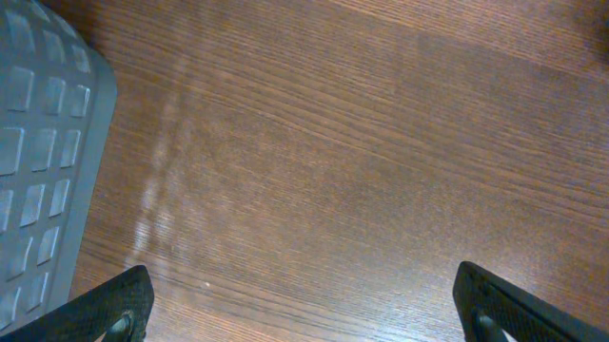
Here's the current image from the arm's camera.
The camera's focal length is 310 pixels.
Question: Work out how far pixel (37,168) is from the camera's viewpoint.
Options: 7.4 cm | 12.0 cm | 19.4 cm
Answer: 19.4 cm

Question: Can you measure pixel (37,168) to pixel (356,37)?
Options: 44.5 cm | 13.3 cm | 7.3 cm | 24.4 cm
Answer: 24.4 cm

Question: I'd like the distance from the camera to pixel (575,100).
Options: 46.6 cm | 24.0 cm
Answer: 24.0 cm

